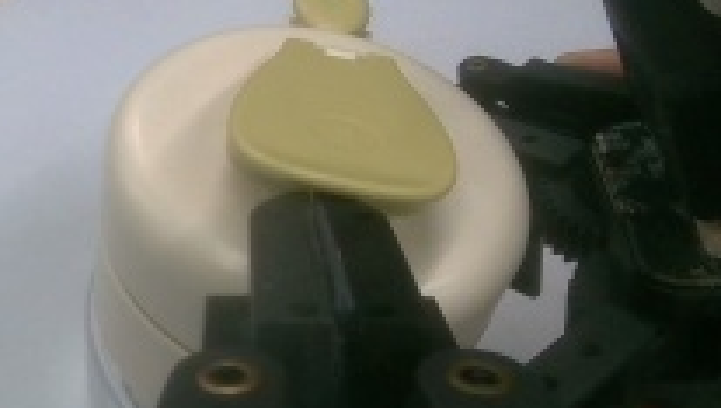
Which is the more distant of point <343, 388> and the small olive knob at <332, 5>?

The small olive knob at <332, 5>.

Does point <148, 357> lie farther from the camera than point <318, 280>? Reply YES or NO.

YES.

is point <294, 308> more distant from the lens than point <468, 249>
Reply YES or NO.

NO.

Give me the depth of point <224, 92>.

0.127 m.

Would you say point <116, 207> sits under 0.3 m away from the camera? Reply YES or NO.

YES.

